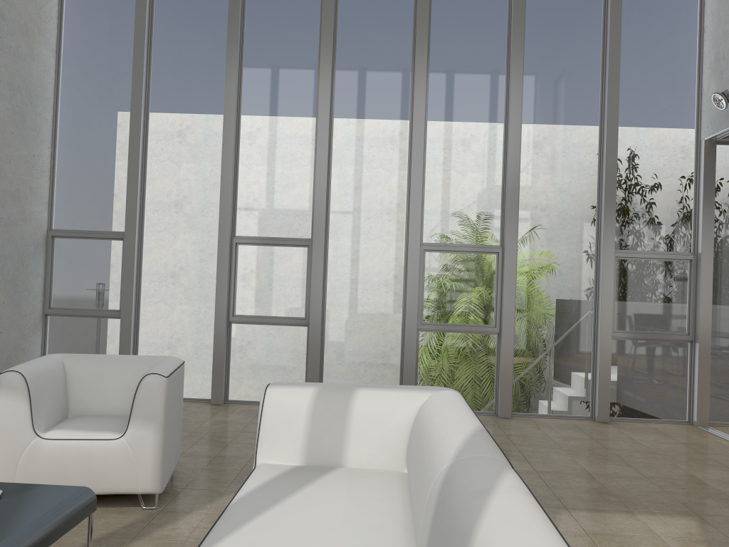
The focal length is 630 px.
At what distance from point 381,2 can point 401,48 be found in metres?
0.49

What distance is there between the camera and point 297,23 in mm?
6205

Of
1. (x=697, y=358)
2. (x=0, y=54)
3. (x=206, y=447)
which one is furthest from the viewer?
(x=697, y=358)

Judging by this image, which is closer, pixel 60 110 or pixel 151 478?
pixel 151 478

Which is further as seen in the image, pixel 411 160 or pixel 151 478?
pixel 411 160

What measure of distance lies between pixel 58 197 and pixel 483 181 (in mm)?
4183

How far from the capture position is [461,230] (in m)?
6.11

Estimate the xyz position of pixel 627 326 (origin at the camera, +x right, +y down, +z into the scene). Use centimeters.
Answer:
(251, 51, 603)

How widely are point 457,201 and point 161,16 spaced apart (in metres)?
3.45

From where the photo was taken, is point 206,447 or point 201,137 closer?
point 206,447

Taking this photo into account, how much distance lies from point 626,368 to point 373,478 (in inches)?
166

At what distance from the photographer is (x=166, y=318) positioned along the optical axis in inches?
244

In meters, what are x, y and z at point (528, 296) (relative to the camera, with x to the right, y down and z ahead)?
(1.58, 0.22, 6.07)

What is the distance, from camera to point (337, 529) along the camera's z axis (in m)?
2.05

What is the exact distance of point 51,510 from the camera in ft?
6.97

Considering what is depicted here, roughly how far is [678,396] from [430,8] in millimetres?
4430

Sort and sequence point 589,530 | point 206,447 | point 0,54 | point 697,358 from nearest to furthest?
point 589,530 → point 206,447 → point 0,54 → point 697,358

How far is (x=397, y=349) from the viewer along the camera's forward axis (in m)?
6.10

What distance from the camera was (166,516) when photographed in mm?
3141

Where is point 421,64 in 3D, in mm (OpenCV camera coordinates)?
(542, -2000, 6042)

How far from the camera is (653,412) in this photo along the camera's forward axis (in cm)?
601

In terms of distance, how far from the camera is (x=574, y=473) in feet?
13.7

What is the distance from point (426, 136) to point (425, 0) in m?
1.29
